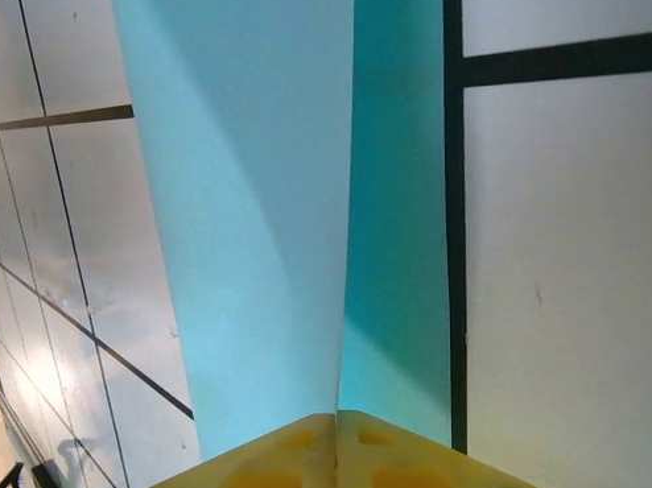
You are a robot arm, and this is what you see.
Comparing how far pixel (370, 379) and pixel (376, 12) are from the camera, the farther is pixel (370, 379).
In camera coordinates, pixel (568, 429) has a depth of 2.8 inches.
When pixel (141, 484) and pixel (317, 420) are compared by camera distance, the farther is pixel (141, 484).
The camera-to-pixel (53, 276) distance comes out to 10.7 inches.
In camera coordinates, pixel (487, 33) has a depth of 2.6 inches.
